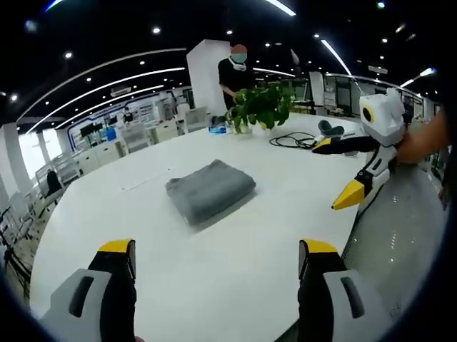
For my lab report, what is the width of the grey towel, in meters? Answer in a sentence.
To fit around the grey towel, the fingers should spread 0.190 meters.
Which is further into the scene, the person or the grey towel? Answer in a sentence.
Between the person and the grey towel, the greater distance from the camera belongs to the person.
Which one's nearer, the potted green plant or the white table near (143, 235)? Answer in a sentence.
Out of the potted green plant and the white table, closest to the camera is the white table.
